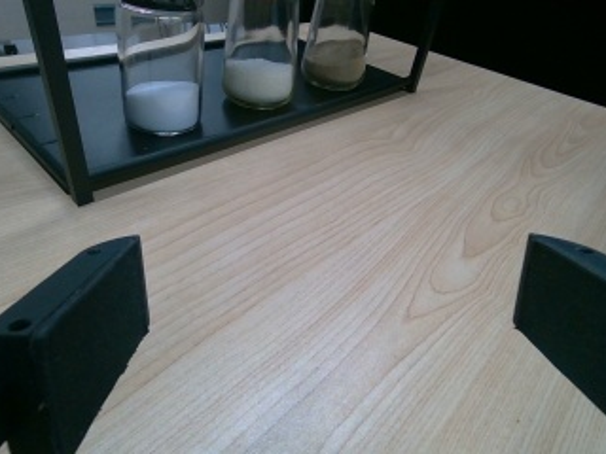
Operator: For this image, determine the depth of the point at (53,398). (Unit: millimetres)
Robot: 59
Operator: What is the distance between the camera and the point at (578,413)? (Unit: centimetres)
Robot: 18.9
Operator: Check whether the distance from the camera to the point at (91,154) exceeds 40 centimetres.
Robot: No.
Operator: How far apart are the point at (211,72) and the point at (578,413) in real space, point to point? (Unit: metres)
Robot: 0.418
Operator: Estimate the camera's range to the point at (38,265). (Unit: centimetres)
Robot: 21.1
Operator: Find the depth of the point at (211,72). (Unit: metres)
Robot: 0.439
